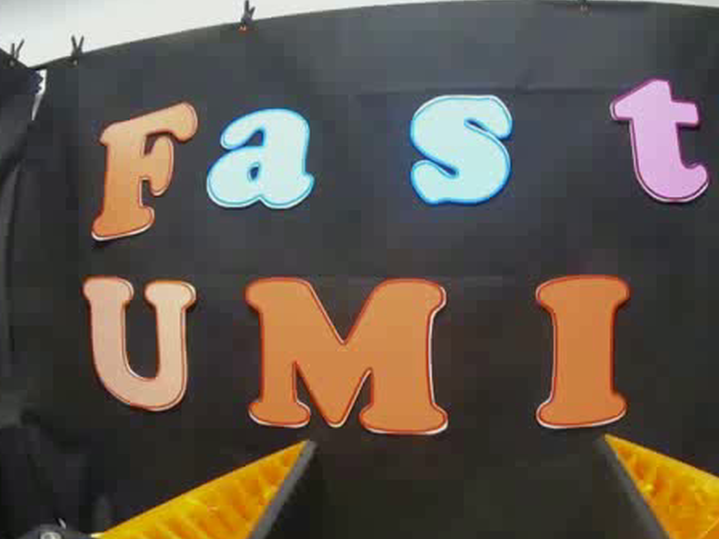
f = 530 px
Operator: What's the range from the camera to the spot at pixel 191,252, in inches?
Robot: 43.0 inches
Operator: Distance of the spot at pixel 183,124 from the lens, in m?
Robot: 1.181 meters
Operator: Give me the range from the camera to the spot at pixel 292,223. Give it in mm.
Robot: 1049 millimeters
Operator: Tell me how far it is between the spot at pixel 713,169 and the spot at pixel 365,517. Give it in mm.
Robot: 1047 millimeters
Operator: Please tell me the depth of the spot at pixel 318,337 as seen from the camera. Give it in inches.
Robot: 38.4 inches
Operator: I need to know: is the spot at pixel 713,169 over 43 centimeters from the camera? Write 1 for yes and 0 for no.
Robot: 1
